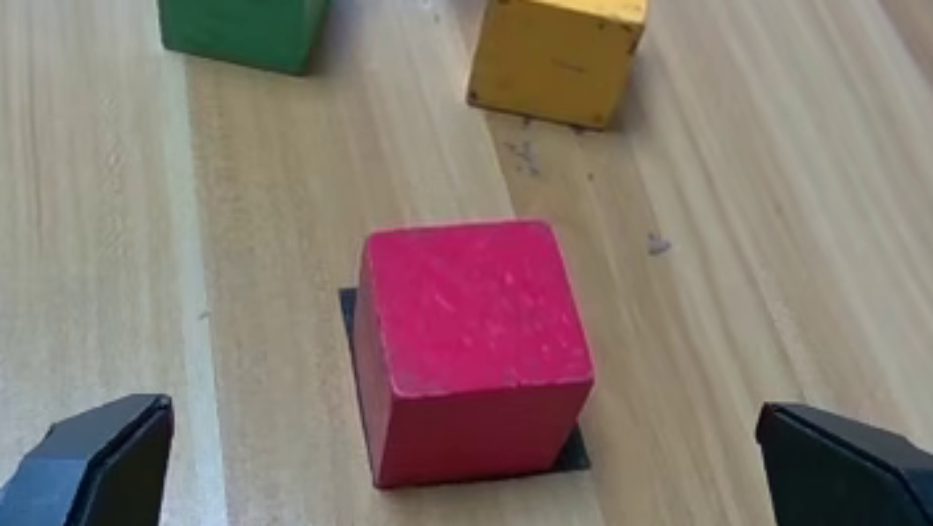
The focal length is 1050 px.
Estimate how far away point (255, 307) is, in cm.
24.9
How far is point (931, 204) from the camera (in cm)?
28.7
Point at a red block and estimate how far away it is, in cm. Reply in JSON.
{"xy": [474, 344], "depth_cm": 20.2}
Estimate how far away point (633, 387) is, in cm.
24.7
